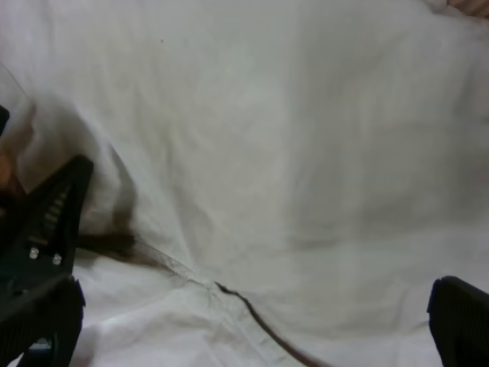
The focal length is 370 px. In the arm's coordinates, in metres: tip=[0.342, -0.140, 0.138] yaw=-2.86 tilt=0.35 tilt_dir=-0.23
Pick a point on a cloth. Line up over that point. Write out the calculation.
Cloth: pixel (348, 148)
Going straight down, the gripper lands at: (328, 157)
Offset right in the picture ≈ 0.011 m
Offset up in the picture ≈ 0.007 m
Picture right, in the arm's axes = (cos(yaw), sin(yaw)) = (cos(-2.86), sin(-2.86)) = (-0.961, -0.278)
Picture up, in the arm's axes = (-sin(yaw), cos(yaw)) = (0.278, -0.961)
Move = offset right × picture right + offset up × picture up = 0.011 × (-0.961, -0.278) + 0.007 × (0.278, -0.961) = (-0.009, -0.010) m
Target = tip + move = (0.342, -0.140) + (-0.009, -0.010) = (0.333, -0.150) m
Distance to move = √((-0.009)² + (-0.010)²) = 0.013 m
Lined up already (within 0.02 m)? 0.013 < 0.02, so yes
